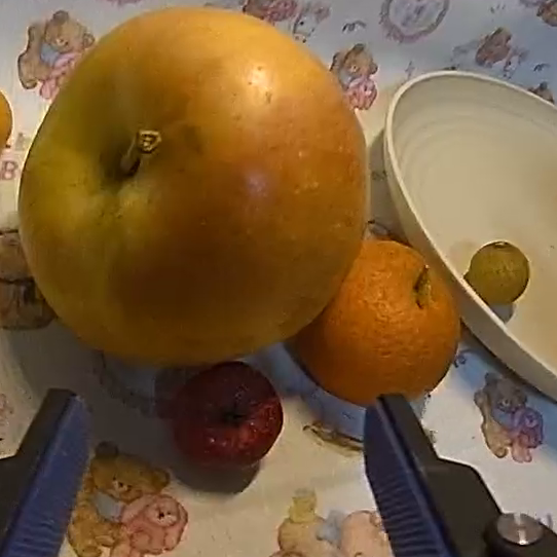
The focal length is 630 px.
Question: If the cream plate seen at (483,160) gets towed away from the middle of the image, which side goes first, right or left?
Answer: Right

Question: If you covered the half of the photo that doesn't show the part of the cream plate seen at (483,160), which half would stay visible, right or left?
Answer: Right

